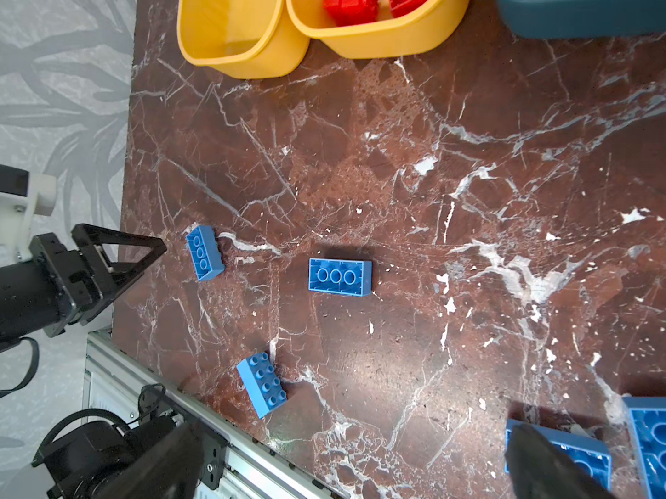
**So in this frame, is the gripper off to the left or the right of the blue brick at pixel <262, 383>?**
Right

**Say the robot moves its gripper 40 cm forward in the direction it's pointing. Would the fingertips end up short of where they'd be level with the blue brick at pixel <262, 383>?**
No

